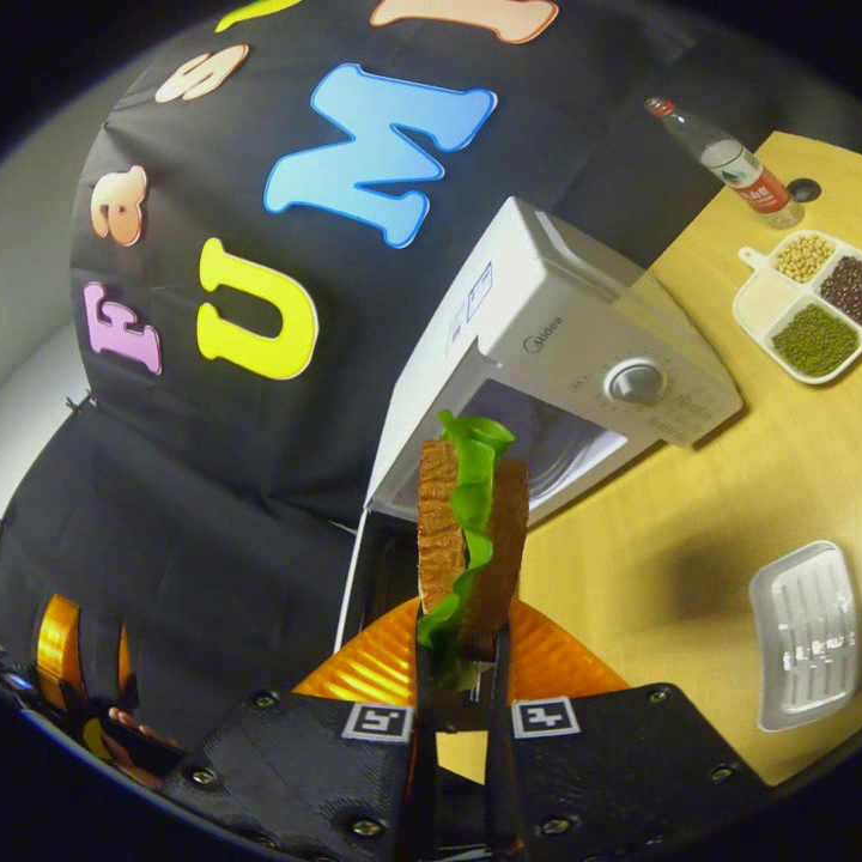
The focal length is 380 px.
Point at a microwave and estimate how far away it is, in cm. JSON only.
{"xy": [562, 351], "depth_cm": 25.1}
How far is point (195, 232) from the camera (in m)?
0.488
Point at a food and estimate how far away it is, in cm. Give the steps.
Location: (471, 530)
Edge pixels: (419, 549), (520, 550)
Size in pixels = √((520 - 419)² + (550 - 549)²) = 101 px
True size ≈ 3.1 cm
Depth = focal length · true size / size in pixels = 380 · 3.1 / 101 = 11.7 cm
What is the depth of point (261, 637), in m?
1.042
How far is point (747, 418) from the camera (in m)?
0.288
